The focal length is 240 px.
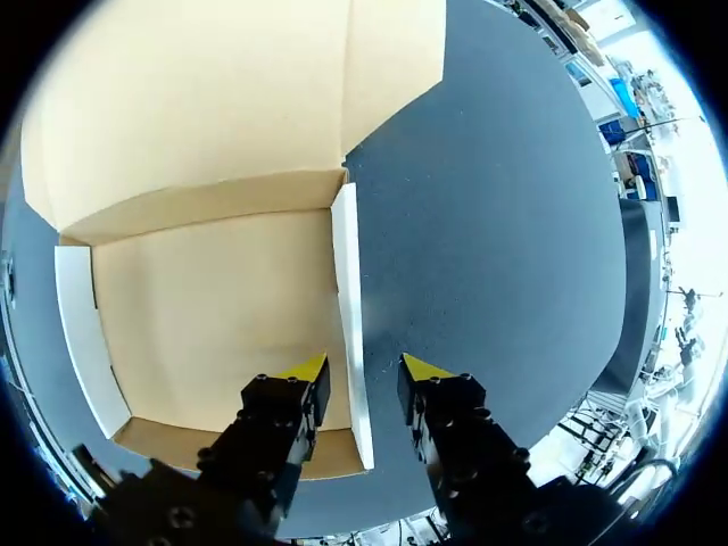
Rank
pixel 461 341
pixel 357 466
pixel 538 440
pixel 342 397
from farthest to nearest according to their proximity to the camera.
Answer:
pixel 538 440 > pixel 461 341 > pixel 342 397 > pixel 357 466

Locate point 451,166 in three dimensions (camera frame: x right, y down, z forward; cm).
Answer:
(5.7, -7.2, 14.4)

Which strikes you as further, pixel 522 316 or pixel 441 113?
pixel 522 316

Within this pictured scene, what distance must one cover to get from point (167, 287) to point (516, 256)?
23.7cm

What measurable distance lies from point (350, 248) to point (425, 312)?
7.4 centimetres

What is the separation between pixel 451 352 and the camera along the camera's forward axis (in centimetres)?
14.9

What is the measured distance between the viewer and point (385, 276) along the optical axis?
0.450 ft

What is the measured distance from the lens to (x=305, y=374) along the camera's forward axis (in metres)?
0.087

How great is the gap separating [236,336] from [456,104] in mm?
219

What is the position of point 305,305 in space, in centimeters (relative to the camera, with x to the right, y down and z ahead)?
(-3.1, 1.6, 11.8)

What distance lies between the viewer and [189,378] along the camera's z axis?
10.7 cm

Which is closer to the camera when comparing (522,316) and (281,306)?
(281,306)

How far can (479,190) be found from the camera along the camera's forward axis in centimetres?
14.9

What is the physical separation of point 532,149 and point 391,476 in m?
0.317

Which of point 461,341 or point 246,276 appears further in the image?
point 461,341

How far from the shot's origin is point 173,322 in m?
0.103

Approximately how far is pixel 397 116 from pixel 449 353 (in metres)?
0.163

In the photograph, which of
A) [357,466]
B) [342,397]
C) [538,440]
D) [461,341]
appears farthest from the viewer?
[538,440]

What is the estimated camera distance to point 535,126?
166mm

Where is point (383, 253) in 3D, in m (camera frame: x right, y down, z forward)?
(0.010, -0.012, 0.136)

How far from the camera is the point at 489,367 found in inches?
6.23

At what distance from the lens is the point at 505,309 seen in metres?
0.159

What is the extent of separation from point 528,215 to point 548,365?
0.499 feet
